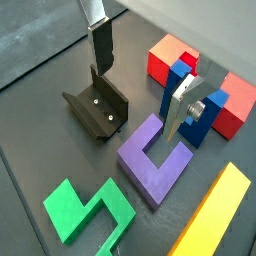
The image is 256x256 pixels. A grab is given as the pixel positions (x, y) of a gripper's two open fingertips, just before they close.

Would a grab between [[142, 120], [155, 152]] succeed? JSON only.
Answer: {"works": true}

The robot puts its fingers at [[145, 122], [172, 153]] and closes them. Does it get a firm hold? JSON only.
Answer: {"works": false, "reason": "finger_hits_object"}

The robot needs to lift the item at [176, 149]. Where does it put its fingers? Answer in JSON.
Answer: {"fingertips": [[123, 133], [158, 159]]}

